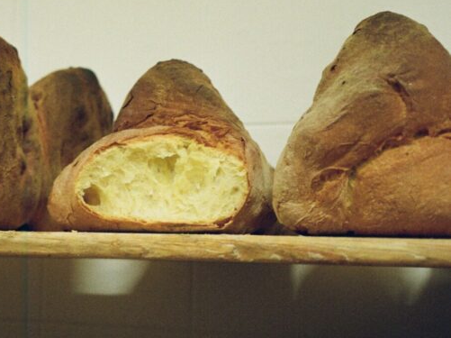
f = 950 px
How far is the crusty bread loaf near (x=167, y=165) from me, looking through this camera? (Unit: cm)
97.2 cm.

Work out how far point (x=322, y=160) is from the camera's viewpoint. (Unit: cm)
It's 88.6 cm away.

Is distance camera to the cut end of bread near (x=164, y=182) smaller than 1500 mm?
yep

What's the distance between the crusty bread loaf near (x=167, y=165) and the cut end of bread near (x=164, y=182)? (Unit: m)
Approximately 0.020 m.

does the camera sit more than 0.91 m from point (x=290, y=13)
yep

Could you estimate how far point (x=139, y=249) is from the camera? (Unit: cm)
I'd estimate 84.3 cm.

